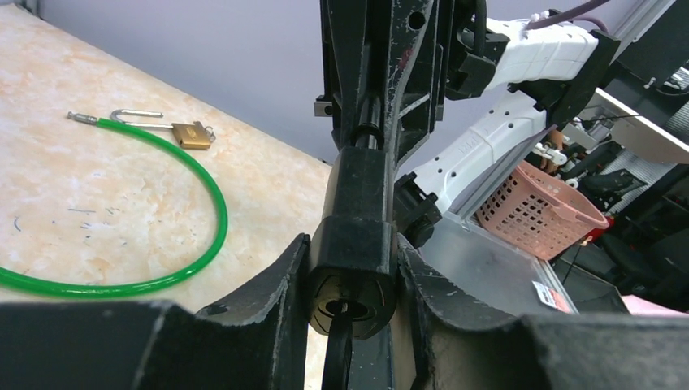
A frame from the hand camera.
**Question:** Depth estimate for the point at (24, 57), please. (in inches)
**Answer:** 21.0

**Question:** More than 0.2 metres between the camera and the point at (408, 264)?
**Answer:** nope

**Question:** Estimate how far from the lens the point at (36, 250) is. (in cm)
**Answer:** 33.3

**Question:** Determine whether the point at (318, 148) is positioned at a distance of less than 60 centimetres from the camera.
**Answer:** nope

